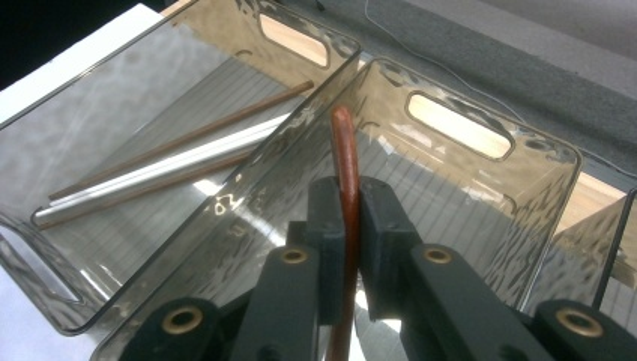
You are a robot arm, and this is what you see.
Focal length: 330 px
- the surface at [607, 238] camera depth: 18.7 cm
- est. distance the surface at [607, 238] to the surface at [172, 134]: 33.5 cm
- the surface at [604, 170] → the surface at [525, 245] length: 117.1 cm
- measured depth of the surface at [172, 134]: 30.6 cm
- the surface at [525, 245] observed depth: 20.6 cm
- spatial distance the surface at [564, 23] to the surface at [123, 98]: 168.8 cm
